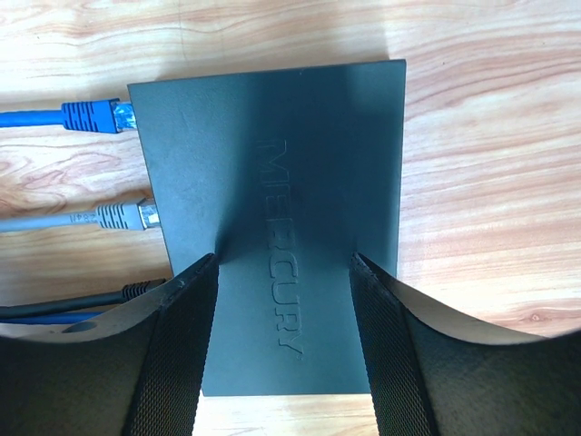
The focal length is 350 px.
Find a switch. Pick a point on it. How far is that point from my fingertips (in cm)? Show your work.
Where the fingertips would meet: pixel (283, 264), depth ≈ 14.9 cm
Switch: pixel (299, 145), depth ≈ 13.0 cm
Ahead = object depth - fingertip depth = 13.0 - 14.9 = -1.9 cm
Right of the fingertips ≈ 0.6 cm
Down from the fingertips ≈ -4.6 cm
Distance = sqrt(ahead^2 + right^2 + down^2) = sqrt((-1.9)^2 + 0.6^2 + (-4.6)^2) = 5.0 cm
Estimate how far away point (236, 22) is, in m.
0.14
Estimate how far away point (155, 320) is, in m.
0.08
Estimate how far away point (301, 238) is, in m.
0.15
